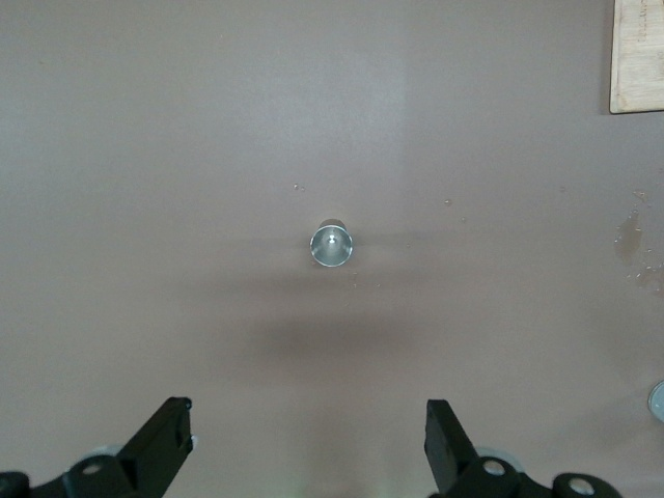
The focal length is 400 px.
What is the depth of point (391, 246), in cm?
57.6
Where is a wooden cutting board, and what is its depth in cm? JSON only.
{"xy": [635, 57], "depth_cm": 51.5}
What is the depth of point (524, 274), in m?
0.588
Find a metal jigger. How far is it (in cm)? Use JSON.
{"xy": [330, 246], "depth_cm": 53.7}
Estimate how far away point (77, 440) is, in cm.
62.8
